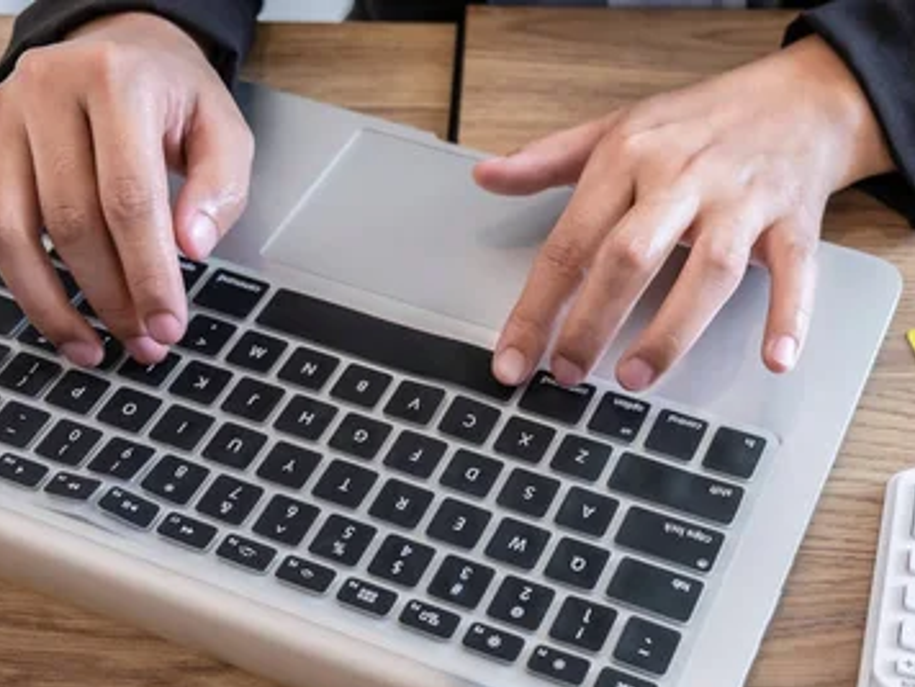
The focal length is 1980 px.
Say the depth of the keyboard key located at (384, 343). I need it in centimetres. 60.2 centimeters
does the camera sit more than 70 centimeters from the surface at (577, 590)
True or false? false
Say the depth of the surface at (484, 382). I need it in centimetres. 59.1 centimeters
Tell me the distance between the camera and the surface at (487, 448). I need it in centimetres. 57.2 centimeters
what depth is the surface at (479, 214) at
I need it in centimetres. 64.5 centimeters
